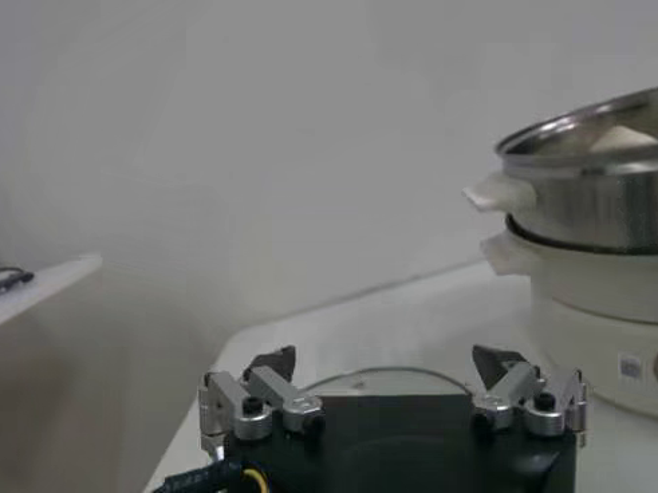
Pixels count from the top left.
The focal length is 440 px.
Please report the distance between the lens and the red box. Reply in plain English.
This image doesn't seem to have a red box in it.

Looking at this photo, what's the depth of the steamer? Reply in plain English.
Approximately 25.5 cm.

